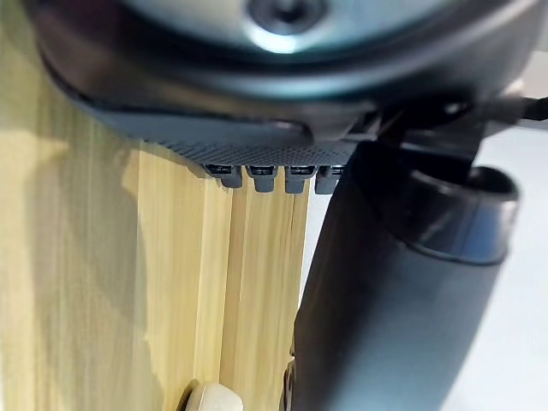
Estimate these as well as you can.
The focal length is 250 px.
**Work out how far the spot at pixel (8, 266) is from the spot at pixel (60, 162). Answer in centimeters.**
about 3.0 centimeters

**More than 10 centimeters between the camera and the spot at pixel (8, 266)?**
no

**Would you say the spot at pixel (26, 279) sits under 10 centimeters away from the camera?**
yes

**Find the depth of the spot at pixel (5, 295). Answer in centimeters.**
about 6.4 centimeters

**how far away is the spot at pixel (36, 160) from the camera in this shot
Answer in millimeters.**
about 65 millimeters

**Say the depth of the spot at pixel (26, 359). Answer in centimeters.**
about 7.0 centimeters

